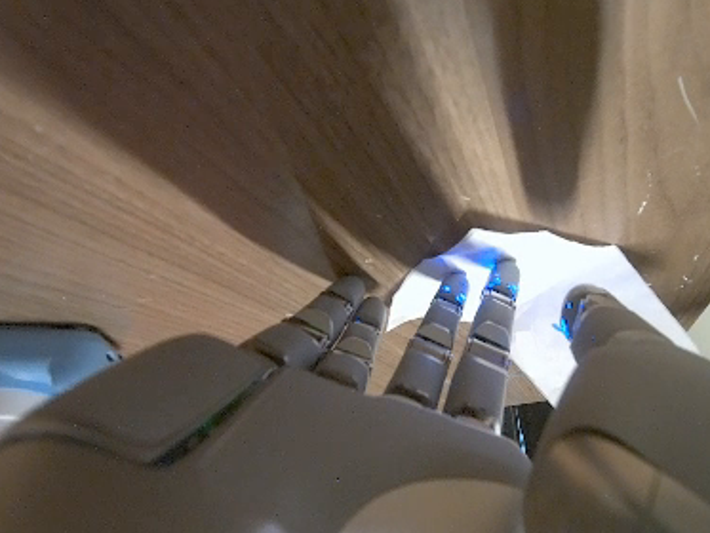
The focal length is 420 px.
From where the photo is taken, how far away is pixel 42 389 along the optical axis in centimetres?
23.4

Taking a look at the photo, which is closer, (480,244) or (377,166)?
(377,166)

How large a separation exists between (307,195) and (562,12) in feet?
0.287

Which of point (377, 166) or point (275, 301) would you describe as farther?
point (275, 301)

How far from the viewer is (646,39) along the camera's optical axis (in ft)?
0.295

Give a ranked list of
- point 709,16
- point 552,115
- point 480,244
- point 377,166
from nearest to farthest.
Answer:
1. point 709,16
2. point 552,115
3. point 377,166
4. point 480,244

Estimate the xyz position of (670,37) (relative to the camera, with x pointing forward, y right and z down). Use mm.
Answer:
(89, 73, -50)

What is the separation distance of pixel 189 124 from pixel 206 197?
3.0 cm

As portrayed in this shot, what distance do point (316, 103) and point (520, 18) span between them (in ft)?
0.169

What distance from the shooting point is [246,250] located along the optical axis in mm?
178

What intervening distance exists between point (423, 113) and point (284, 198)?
56mm

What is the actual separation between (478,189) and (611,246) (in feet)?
0.240

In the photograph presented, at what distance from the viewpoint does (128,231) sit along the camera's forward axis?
0.545 ft

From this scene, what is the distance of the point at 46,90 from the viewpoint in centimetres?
11.5

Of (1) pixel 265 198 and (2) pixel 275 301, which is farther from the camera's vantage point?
(2) pixel 275 301

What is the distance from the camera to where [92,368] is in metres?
0.242

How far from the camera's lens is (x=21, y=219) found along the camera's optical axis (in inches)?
6.33

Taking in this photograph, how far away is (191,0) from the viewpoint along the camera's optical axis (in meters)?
0.093

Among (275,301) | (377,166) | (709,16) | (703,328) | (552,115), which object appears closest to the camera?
(709,16)

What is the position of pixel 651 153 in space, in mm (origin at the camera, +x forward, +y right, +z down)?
(122, 95, -34)

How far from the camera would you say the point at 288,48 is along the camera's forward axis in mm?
100

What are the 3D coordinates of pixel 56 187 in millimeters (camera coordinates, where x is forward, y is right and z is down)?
(145, -84, -20)
